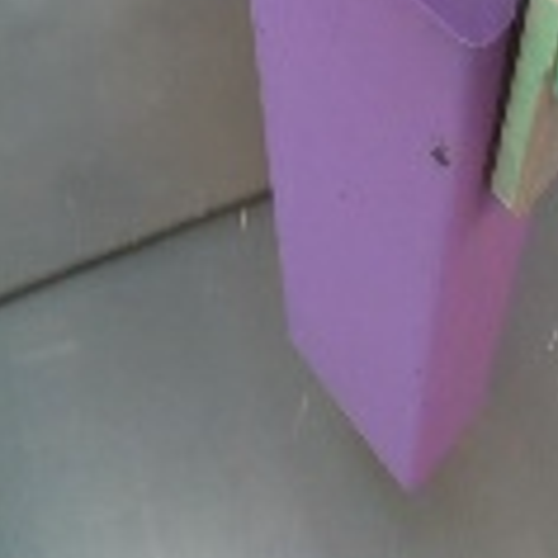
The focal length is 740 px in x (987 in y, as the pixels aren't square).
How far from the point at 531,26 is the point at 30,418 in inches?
11.68

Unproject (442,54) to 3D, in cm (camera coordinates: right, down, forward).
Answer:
(2.7, -2.7, 11.7)

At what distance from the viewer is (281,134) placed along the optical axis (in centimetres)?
18.7

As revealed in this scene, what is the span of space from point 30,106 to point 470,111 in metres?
0.281

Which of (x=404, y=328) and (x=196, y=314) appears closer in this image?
(x=404, y=328)

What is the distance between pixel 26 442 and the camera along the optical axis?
35.1cm

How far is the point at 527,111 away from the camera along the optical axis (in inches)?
4.77

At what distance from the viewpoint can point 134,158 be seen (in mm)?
370

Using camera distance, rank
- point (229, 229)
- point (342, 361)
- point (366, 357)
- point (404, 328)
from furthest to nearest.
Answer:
point (229, 229) → point (342, 361) → point (366, 357) → point (404, 328)

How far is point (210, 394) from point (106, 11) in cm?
14.4

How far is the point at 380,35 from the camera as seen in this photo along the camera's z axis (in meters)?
0.130

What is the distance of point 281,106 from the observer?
179 millimetres

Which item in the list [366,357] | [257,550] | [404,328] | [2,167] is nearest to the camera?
[404,328]

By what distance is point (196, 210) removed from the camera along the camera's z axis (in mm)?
383

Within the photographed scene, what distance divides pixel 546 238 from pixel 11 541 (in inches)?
10.68

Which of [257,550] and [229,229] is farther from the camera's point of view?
[229,229]

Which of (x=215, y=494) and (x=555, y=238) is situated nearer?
(x=215, y=494)

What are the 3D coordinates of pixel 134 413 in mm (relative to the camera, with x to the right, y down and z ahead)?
(-65, 45, 352)

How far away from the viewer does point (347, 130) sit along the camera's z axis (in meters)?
0.158

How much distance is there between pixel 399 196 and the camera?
0.152 metres

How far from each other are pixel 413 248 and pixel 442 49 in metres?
0.048

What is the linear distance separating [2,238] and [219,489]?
0.455ft

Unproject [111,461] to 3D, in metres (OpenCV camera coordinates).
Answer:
(-0.074, 0.060, 0.345)
